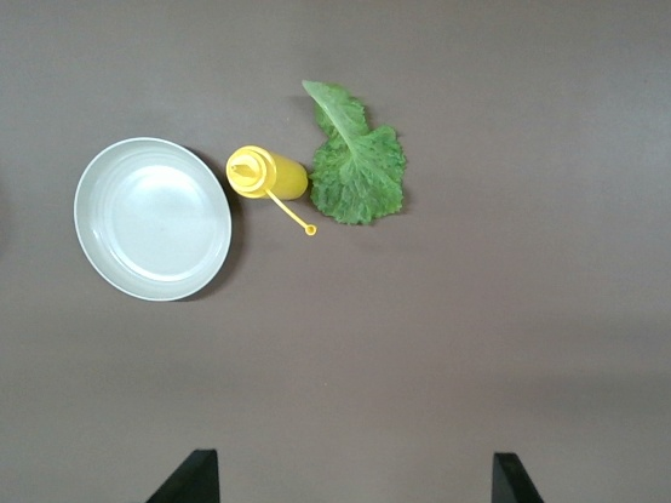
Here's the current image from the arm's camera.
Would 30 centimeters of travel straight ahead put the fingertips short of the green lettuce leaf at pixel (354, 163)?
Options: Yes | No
Yes

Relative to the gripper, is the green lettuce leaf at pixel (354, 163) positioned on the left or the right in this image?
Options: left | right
left

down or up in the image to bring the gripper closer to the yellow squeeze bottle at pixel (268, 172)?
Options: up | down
up

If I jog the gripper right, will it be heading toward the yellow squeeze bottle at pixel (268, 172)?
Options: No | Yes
No

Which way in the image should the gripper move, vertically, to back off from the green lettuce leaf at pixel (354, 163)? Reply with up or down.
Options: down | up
down

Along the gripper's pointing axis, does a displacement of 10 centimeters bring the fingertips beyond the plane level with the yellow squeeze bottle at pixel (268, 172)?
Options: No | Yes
No

